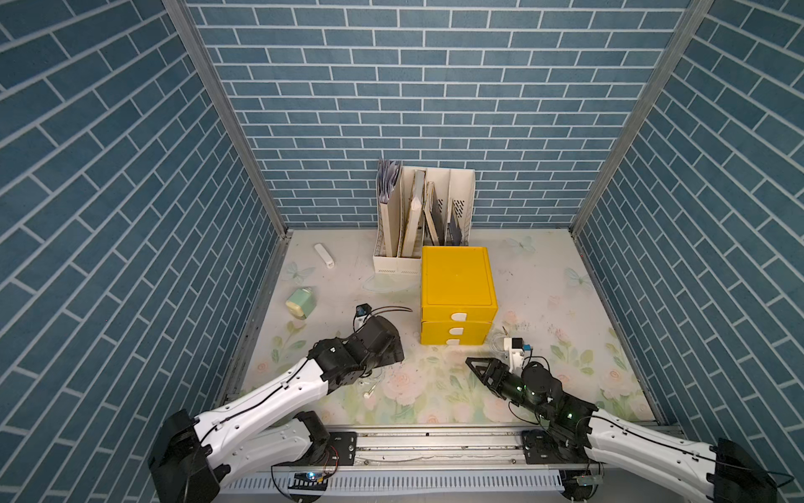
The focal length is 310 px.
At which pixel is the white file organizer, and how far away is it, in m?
(418, 208), 0.941 m
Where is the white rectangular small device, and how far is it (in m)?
(329, 262), 1.095 m
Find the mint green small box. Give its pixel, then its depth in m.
(301, 301), 0.937 m
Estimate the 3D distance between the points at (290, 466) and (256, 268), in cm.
64.3
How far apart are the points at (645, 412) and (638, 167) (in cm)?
69.5
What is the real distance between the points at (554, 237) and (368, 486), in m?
1.038
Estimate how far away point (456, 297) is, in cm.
77.5
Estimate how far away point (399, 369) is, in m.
0.881
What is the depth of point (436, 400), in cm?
83.1
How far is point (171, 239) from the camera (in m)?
0.704
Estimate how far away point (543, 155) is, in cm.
102.6
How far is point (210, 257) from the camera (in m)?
0.838
